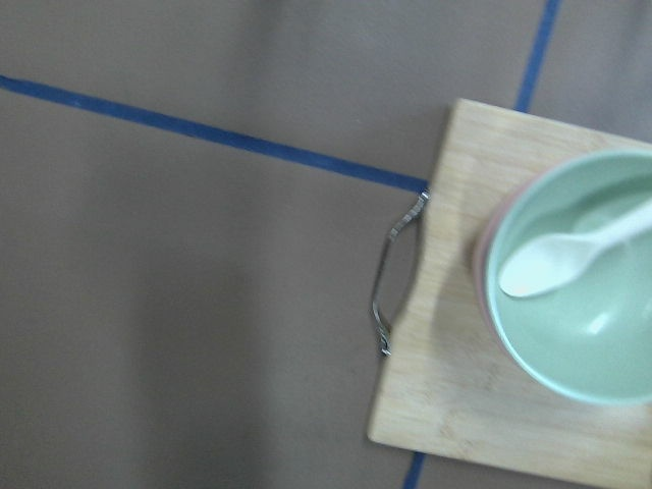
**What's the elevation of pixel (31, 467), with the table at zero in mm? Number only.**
0

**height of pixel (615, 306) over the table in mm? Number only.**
31

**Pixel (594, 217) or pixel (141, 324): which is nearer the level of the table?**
pixel (141, 324)

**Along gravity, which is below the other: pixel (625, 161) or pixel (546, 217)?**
pixel (546, 217)

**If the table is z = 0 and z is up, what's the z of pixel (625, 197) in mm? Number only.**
47

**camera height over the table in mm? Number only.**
319

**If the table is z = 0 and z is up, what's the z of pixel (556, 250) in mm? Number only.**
44

